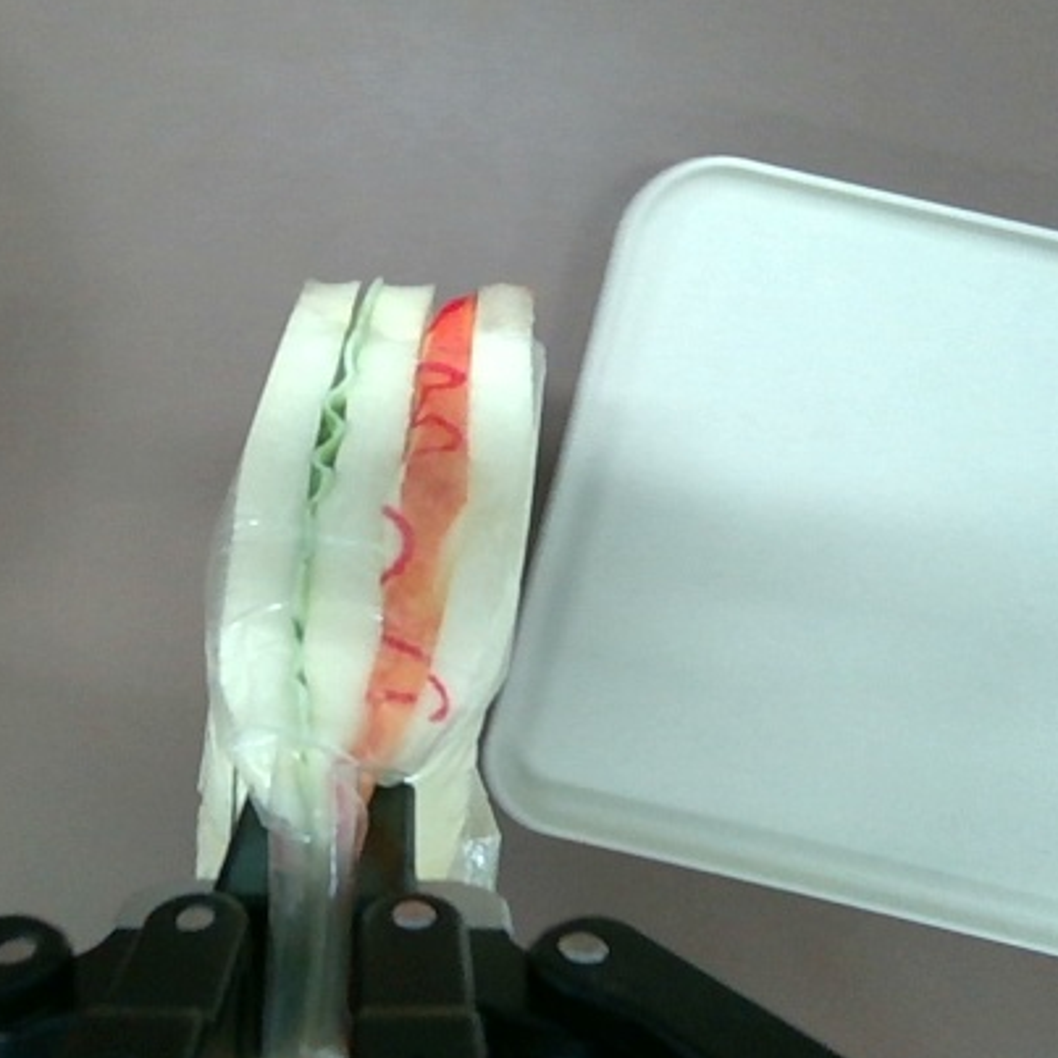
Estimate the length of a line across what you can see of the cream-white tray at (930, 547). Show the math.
Actual size ≈ 27.1 cm
Edges: (856, 906), (1021, 225)
Size in pixels = √((1021 − 856)² + (906 − 225)²) = 701 px
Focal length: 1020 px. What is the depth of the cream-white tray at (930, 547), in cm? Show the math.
Depth = focal length × actual size ÷ size in pixels = 1020 × 27.1 ÷ 701 = 39.4 cm
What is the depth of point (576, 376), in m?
0.379
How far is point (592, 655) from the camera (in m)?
0.400
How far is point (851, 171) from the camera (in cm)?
35.5
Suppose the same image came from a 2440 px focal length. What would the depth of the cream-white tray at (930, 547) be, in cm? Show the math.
Depth = focal length × actual size ÷ size in pixels = 2440 × 27.1 ÷ 701 = 94.3 cm
